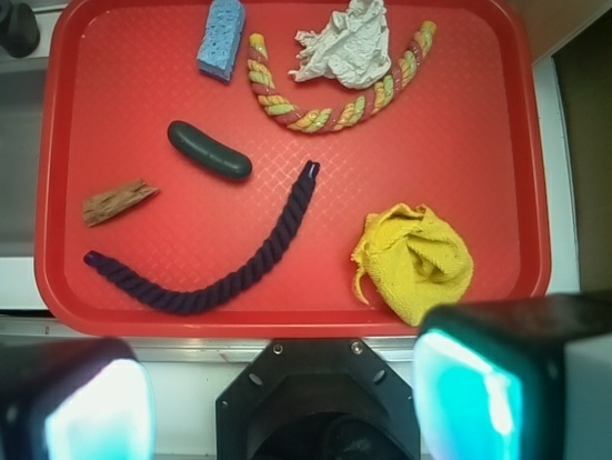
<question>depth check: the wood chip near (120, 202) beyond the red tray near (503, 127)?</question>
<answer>No</answer>
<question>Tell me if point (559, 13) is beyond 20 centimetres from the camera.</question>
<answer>Yes</answer>
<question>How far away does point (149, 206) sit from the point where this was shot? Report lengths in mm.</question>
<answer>Around 296 millimetres</answer>
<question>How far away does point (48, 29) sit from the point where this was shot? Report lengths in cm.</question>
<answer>Around 31.1 centimetres</answer>
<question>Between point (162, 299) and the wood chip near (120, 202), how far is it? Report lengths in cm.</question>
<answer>Around 8.5 centimetres</answer>
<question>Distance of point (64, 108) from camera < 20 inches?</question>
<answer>Yes</answer>
